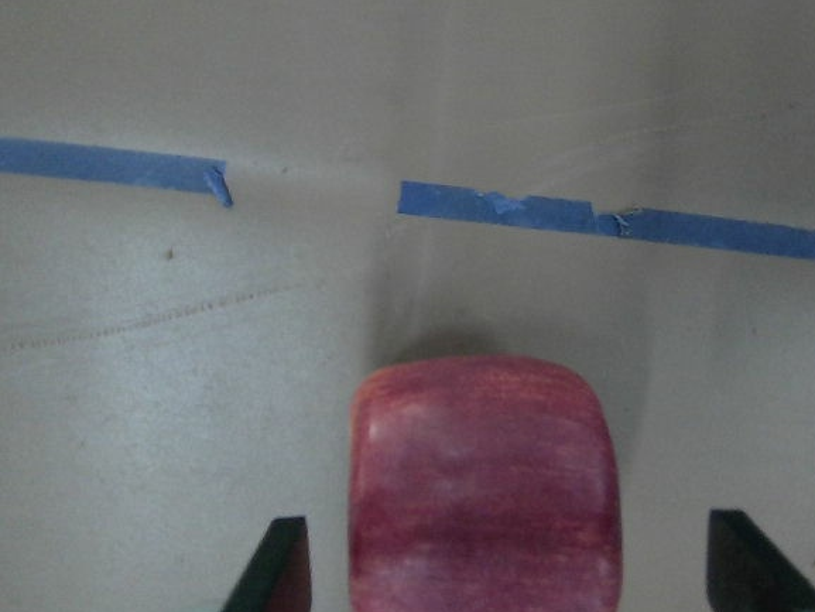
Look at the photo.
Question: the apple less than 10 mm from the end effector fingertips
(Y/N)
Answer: N

